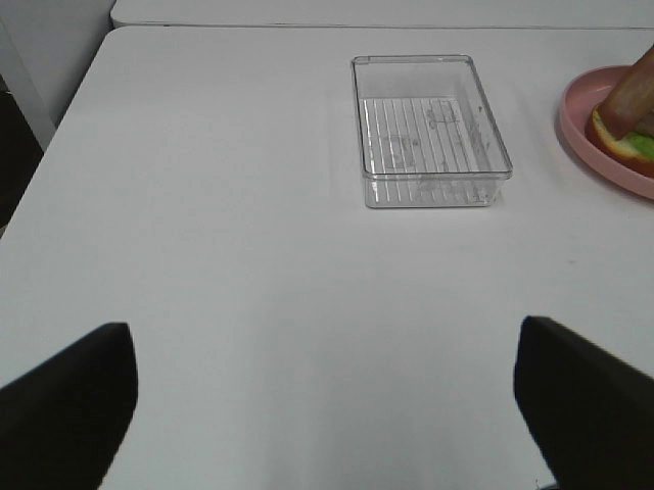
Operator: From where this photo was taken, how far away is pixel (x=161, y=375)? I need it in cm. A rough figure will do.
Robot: Estimated at 37 centimetres.
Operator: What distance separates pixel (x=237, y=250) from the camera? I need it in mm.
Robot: 443 millimetres, roughly.
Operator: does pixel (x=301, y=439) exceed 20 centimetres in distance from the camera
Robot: Yep.
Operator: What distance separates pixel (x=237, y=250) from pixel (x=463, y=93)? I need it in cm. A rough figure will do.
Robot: ~31 centimetres
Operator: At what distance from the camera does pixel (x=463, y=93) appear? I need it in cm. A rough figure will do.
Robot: Somewhere near 56 centimetres.
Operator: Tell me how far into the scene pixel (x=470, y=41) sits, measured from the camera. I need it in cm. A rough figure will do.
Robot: 67 centimetres.
